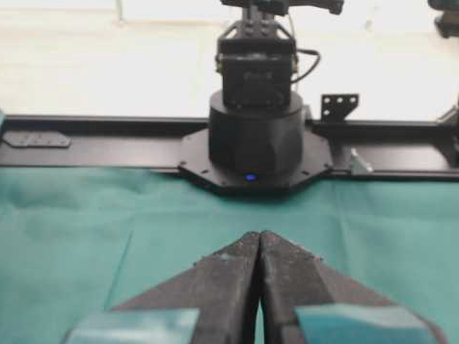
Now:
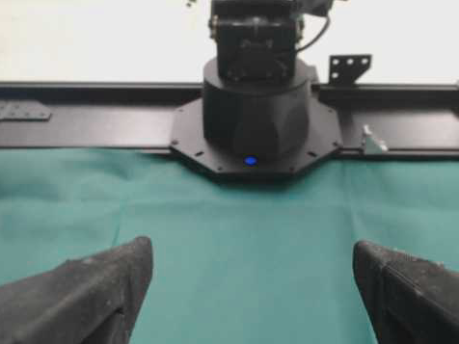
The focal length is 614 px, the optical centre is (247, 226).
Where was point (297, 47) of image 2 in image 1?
[293, 79]
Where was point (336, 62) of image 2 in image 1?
[327, 100]
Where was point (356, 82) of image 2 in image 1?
[345, 118]
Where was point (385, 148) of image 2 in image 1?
[371, 170]
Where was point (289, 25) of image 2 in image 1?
[286, 59]
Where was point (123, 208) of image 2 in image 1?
[137, 216]
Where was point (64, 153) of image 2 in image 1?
[83, 171]
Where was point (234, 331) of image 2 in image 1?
hidden
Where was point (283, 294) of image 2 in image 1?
hidden
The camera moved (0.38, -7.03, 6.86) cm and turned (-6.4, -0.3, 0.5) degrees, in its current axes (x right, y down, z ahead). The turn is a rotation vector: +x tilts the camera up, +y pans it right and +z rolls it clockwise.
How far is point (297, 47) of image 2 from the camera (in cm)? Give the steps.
In image 1: (293, 79)
Lens distortion: small
Without the rotation = (293, 79) rotated by (6.4, 0.3, -0.5) degrees = (296, 4)
Parallax in y = 4 − 47 = -43 px
Pixels from centre = 4 − 226 = -222 px
Depth = (focal length × move down − pixels from centre × move ahead) / parallax = (614 × (-7.03) − (-222) × 6.86) / (-43) = (-4316.42 − (-1522.92)) / (-43) = -2793.5 / (-43) = 65.0 cm
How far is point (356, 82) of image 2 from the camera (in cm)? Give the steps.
In image 1: (345, 118)
Lens distortion: small
Without the rotation = (345, 118) rotated by (6.4, 0.3, -0.5) degrees = (350, 45)
Parallax in y = 45 − 82 = -37 px
Pixels from centre = 45 − 226 = -181 px
Depth = (focal length × move down − pixels from centre × move ahead) / parallax = (614 × (-7.03) − (-181) × 6.86) / (-37) = (-4316.42 − (-1241.66)) / (-37) = -3074.76 / (-37) = 83.1 cm
